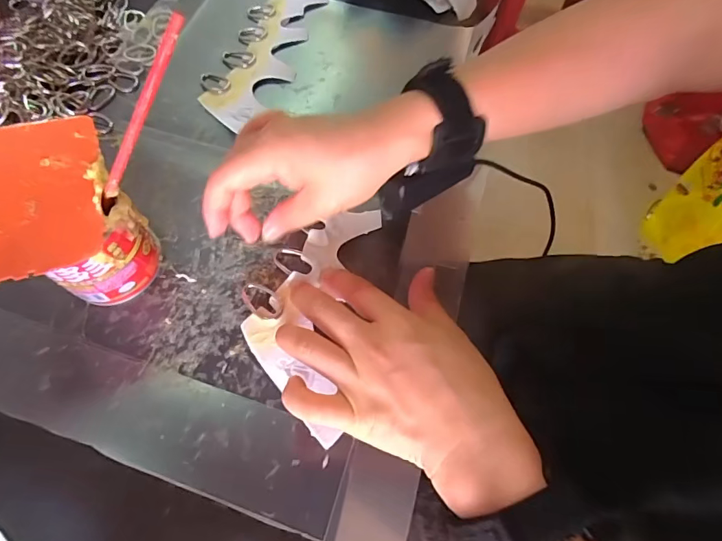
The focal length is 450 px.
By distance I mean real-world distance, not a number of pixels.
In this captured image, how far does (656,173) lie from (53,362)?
1517 mm

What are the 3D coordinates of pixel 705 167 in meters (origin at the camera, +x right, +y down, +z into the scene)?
(0.753, -0.231, 0.994)

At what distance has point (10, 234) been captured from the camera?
24.1 centimetres

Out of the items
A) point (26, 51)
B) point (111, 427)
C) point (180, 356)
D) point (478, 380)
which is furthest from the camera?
point (26, 51)

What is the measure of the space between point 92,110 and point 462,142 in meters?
0.32

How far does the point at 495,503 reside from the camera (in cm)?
21.3

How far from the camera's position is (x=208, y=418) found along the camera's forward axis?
0.27 m

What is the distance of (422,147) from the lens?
255mm

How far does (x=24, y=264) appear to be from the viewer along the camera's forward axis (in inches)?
9.16

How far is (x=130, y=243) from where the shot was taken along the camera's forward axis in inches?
10.55

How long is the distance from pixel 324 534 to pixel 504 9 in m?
1.45

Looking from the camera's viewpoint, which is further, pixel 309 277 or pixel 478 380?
pixel 309 277

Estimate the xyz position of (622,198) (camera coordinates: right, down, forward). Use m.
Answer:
(0.789, -0.224, 1.371)

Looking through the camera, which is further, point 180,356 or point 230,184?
point 180,356

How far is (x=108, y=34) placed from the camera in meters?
0.40

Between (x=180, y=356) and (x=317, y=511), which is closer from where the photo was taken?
(x=317, y=511)

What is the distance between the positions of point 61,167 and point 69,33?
213 millimetres

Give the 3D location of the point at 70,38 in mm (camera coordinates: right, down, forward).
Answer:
(-265, -212, 380)

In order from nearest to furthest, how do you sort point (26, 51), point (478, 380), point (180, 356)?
point (478, 380) < point (180, 356) < point (26, 51)

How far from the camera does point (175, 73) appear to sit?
38.8cm

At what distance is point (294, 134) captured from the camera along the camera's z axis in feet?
0.81

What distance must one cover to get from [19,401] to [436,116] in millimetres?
296

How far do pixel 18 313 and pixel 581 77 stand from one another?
392 millimetres
